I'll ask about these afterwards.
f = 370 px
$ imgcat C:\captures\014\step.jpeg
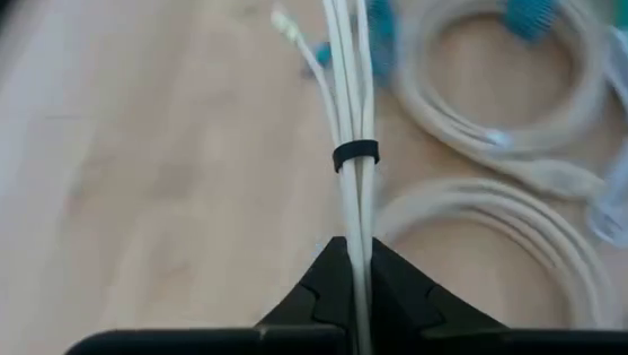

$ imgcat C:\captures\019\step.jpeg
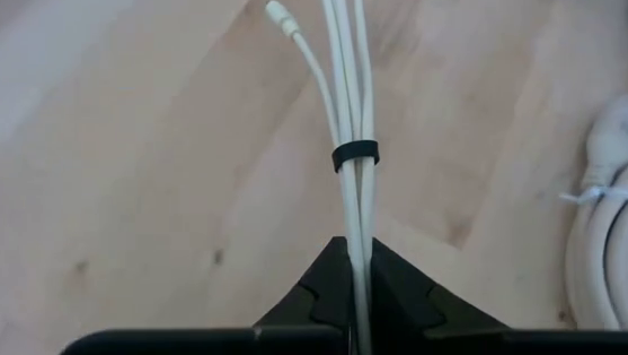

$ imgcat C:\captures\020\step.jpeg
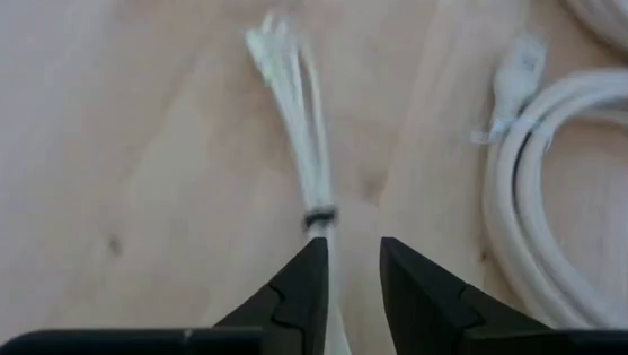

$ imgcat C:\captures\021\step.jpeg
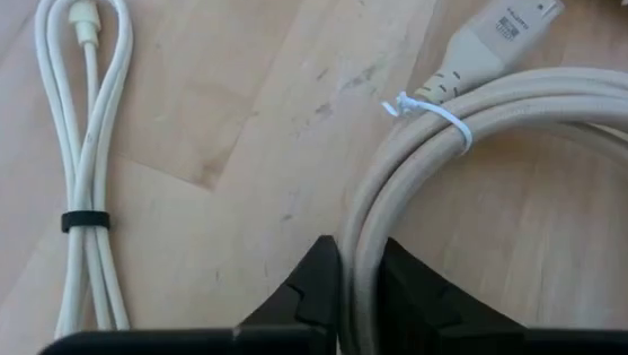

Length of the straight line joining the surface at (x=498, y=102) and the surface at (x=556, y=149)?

3.2 cm.

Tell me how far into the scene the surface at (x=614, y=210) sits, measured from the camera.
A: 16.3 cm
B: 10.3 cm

B

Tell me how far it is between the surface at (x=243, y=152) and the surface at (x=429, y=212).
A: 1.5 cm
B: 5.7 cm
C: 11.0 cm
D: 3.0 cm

B

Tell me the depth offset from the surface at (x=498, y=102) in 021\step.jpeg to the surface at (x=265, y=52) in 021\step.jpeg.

2.4 cm.

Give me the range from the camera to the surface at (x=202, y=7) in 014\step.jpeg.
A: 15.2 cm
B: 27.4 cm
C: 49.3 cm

B

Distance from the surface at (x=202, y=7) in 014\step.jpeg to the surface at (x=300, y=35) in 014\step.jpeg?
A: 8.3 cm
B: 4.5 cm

A

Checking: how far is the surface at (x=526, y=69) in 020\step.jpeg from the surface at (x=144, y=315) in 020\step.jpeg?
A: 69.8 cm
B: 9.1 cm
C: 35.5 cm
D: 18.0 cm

D

